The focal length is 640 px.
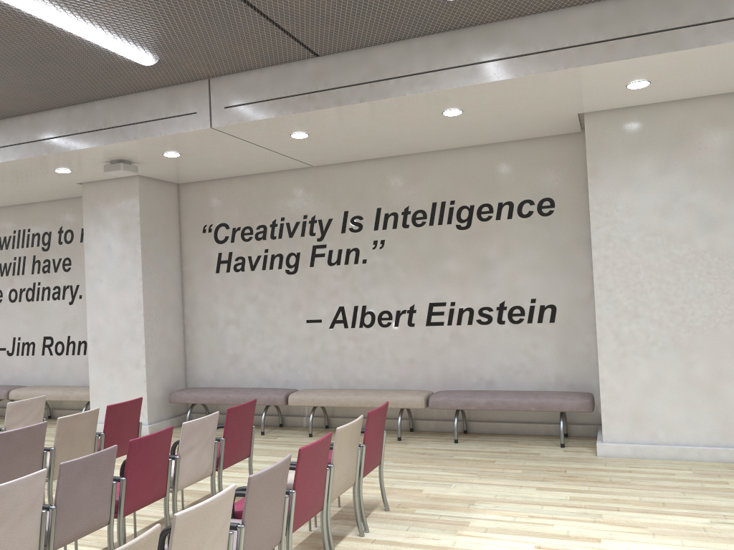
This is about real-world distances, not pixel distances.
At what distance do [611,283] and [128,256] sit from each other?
20.2 ft

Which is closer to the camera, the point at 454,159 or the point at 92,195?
the point at 454,159

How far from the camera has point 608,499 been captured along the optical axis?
5163mm

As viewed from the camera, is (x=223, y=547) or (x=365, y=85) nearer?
(x=223, y=547)

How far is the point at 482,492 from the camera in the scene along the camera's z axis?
550 cm

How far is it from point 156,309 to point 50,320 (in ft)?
8.79

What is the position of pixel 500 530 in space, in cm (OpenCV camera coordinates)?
(97, 185, 462)

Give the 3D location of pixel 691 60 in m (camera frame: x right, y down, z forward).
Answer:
(2.59, -1.72, 5.07)

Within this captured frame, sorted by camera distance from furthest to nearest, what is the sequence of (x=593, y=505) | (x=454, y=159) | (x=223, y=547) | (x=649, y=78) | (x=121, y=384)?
1. (x=121, y=384)
2. (x=454, y=159)
3. (x=649, y=78)
4. (x=593, y=505)
5. (x=223, y=547)

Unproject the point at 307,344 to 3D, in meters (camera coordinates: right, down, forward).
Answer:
(-0.81, 0.94, 8.63)

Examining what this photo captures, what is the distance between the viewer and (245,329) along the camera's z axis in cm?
898

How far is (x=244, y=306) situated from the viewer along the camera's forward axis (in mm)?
8995

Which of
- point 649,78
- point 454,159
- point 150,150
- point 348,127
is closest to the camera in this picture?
point 649,78

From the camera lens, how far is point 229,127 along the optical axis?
20.9 ft

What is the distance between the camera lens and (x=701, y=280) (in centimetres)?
615

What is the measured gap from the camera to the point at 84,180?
8.72 meters

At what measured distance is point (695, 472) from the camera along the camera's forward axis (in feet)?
18.9

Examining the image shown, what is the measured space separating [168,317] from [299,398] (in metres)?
2.42

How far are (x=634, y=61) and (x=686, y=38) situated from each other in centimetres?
39

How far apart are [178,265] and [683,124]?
22.2 feet

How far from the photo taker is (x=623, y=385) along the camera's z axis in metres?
6.40

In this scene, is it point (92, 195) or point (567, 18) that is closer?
point (567, 18)

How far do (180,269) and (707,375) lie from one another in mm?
6921
